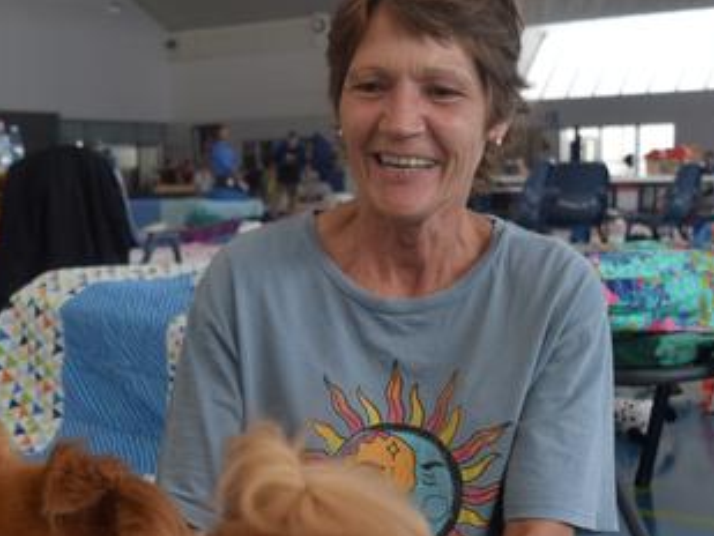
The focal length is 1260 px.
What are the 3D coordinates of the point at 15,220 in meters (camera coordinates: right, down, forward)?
(-1.93, -0.27, 6.99)

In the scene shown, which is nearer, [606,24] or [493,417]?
[493,417]

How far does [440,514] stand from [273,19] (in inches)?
967

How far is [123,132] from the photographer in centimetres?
2590

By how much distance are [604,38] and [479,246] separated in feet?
73.0

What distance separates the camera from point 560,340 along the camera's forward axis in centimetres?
154

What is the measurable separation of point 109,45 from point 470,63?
81.7ft

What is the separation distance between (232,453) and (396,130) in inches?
17.6

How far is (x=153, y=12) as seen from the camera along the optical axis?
2637 cm

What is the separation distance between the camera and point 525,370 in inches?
59.7

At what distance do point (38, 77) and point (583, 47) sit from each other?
10198 millimetres

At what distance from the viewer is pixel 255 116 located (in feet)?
85.3

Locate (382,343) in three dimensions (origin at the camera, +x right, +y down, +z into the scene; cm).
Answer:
(3, 9, 155)

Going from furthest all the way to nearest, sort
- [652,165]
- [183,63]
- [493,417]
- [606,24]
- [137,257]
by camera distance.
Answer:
[183,63]
[606,24]
[652,165]
[137,257]
[493,417]

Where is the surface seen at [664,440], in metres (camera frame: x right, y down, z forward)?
(1.13, 0.64, 4.77)

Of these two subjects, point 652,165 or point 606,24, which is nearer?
point 652,165

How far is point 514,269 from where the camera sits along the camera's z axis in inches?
62.3

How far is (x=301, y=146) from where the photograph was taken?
18.8 m

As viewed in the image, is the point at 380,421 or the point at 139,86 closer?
the point at 380,421

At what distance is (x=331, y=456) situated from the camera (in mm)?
1521

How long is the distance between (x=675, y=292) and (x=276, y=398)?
173cm

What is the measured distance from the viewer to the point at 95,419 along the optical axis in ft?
12.6

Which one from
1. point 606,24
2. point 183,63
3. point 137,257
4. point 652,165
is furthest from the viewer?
point 183,63
